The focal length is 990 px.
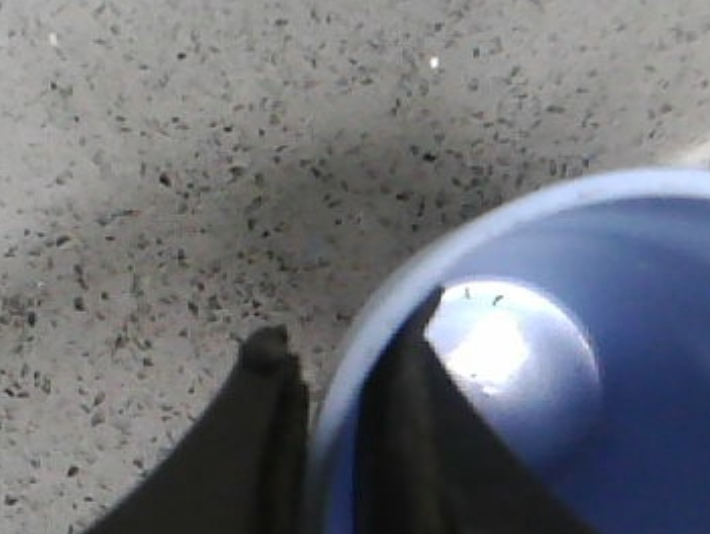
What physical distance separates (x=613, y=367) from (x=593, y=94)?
0.245 ft

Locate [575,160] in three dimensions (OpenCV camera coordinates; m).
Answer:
(0.052, -0.025, 0.231)

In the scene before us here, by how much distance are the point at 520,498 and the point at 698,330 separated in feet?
0.28

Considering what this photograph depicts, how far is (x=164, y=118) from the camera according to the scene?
227mm

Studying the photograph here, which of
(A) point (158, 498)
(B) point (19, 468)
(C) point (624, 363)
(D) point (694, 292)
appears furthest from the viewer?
(B) point (19, 468)

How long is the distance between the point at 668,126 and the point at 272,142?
9.3 cm

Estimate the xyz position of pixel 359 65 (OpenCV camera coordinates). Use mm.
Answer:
(1, -47, 230)

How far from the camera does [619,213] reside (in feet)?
0.47

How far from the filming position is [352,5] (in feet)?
0.76

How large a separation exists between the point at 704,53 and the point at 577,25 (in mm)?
31

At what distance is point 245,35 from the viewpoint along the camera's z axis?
23.0cm

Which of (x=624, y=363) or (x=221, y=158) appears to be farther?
(x=221, y=158)

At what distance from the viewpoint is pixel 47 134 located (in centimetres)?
22.5

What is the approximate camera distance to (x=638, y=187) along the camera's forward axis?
0.12 m

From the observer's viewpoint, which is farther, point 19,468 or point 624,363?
point 19,468

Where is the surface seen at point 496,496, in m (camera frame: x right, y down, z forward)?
(0.012, 0.019, 0.085)

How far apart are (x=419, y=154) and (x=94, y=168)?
7.5cm

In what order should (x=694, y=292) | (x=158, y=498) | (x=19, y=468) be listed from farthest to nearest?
(x=19, y=468)
(x=694, y=292)
(x=158, y=498)

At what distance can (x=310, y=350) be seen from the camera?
22.4 cm

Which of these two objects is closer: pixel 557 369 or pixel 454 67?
pixel 557 369

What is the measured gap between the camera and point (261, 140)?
0.23 m

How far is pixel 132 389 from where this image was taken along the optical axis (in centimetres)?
22.1

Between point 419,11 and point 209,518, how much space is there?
175mm
